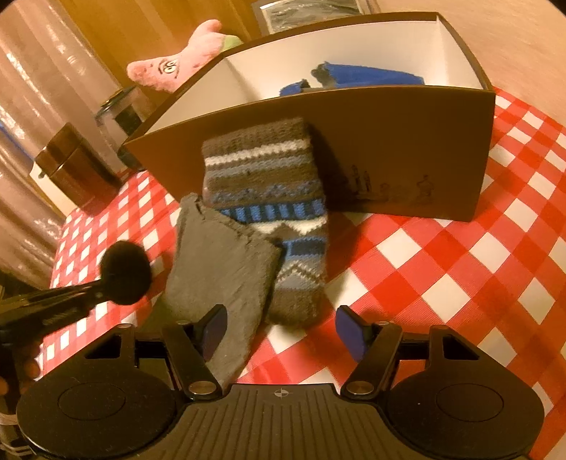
Tell me the distance from the viewpoint to the striped knitted sock seen at (267,191). (Unit: mm) Just the number. -> 187
Tell me the distance from the viewpoint to pixel (367,249). (Unit: mm) Just the number. -> 206
Tell me the distance from the viewpoint to the brown box seen at (407,148). (Unit: mm) Just the number. -> 154
Tell me the distance from the viewpoint to the grey cloth seen at (224,270). (Unit: mm) Just the number. -> 194
Tell me the distance from the viewpoint to pixel (350,304). (Unit: mm) Just the number. -> 186
Tell me the distance from the viewpoint to pixel (362,128). (Unit: mm) Just the number. -> 155
